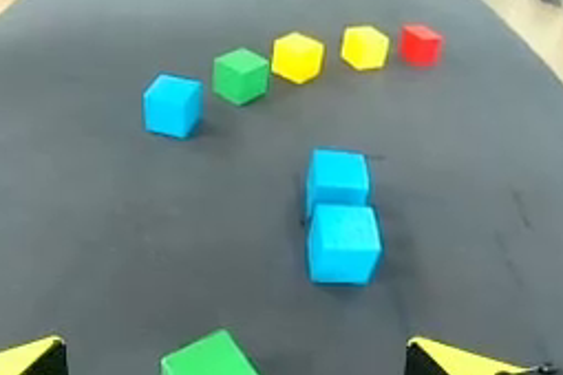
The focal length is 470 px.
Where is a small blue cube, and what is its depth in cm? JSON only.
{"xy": [173, 98], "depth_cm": 30.2}
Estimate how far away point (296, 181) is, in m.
0.295
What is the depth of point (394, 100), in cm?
38.4
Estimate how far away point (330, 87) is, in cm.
38.9
